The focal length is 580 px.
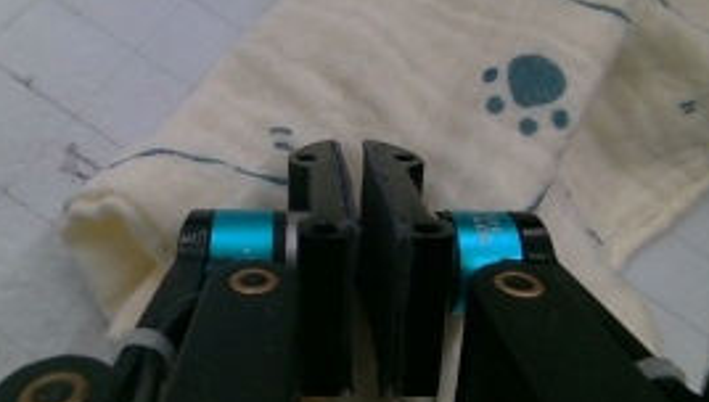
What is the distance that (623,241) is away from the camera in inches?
5.64

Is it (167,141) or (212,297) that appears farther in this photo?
(167,141)

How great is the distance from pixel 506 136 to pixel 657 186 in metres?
0.06

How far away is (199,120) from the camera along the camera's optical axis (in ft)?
0.33

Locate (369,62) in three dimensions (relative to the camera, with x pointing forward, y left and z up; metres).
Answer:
(0.117, -0.003, 0.028)

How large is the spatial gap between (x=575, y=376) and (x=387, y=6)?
9.0 centimetres

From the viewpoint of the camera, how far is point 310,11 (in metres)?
0.12

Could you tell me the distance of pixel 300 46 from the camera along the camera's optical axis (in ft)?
0.38

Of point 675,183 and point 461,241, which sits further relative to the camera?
point 675,183

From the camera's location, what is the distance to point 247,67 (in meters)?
0.11

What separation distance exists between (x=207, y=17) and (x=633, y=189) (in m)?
0.11

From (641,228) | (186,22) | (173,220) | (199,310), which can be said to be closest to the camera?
(199,310)

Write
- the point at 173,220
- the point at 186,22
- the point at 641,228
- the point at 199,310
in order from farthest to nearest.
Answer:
the point at 641,228 → the point at 186,22 → the point at 173,220 → the point at 199,310

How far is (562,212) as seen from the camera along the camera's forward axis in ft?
0.40

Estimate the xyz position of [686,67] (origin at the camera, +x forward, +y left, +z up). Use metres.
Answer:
(0.143, -0.078, 0.032)

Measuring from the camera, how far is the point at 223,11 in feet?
0.43

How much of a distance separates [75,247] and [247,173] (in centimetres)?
3.1

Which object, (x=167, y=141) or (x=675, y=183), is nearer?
(x=167, y=141)

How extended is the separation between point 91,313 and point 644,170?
13.3 centimetres

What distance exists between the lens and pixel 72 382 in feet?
0.18

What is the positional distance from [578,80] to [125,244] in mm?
90

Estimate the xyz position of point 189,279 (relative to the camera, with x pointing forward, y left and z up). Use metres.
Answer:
(0.074, 0.022, -0.010)

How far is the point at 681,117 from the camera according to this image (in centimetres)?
14.9
